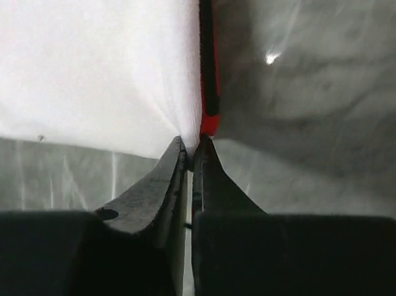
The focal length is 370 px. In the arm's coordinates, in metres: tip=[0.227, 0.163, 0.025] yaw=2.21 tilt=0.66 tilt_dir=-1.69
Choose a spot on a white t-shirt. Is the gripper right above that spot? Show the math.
White t-shirt: at (58, 8)
Spot straight below the gripper: (211, 129)
Gap right in the image ~ -0.077 m
Gap up in the image ~ 0.046 m
Image right, in the arm's axes = (cos(yaw), sin(yaw)) = (cos(2.21), sin(2.21)) = (-0.597, 0.803)
Image up, in the arm's axes = (-sin(yaw), cos(yaw)) = (-0.803, -0.597)
Move = gap right * image right + gap up * image up = -0.077 * (-0.597, 0.803) + 0.046 * (-0.803, -0.597) = (0.009, -0.089) m
Target = tip + move = (0.227, 0.163) + (0.009, -0.089) = (0.236, 0.074) m
Distance to move = sqrt(0.009**2 + (-0.089)**2) = 0.089 m
Lined up (within 0.02 m)? 0.089 >= 0.02, so no
